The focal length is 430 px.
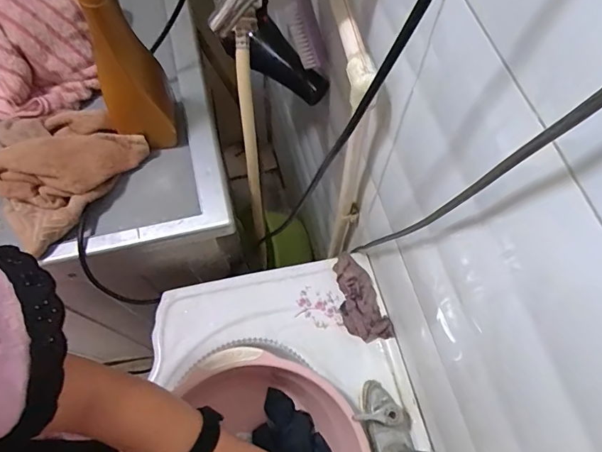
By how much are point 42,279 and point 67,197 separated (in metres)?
0.330

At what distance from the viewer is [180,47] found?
2.205 feet

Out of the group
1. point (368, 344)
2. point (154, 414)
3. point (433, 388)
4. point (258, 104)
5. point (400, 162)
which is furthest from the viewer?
point (258, 104)

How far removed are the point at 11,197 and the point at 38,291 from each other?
387mm

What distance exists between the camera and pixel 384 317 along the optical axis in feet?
2.178

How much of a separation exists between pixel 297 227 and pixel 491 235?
2.735 ft

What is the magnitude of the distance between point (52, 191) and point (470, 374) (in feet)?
1.993

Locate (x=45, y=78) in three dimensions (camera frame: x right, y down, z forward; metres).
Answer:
(-0.389, -0.225, 0.639)

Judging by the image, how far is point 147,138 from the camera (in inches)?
25.08

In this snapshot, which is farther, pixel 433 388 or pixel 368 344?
pixel 368 344

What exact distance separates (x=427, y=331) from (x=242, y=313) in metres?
0.278

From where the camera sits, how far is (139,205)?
614 millimetres

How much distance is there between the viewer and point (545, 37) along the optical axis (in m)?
0.255

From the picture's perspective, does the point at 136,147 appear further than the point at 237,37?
Yes

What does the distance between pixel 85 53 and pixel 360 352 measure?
24.51 inches

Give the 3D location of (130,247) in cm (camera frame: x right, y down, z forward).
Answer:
(-23.7, 3.0, 58.1)

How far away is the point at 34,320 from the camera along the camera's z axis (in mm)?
272

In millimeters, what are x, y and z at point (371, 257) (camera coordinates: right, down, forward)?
(114, 52, 706)

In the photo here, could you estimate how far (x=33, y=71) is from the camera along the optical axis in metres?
0.625

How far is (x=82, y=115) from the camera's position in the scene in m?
0.601

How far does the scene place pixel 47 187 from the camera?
22.20 inches

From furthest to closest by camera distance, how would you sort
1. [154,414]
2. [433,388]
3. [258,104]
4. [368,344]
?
[258,104] > [368,344] > [433,388] > [154,414]
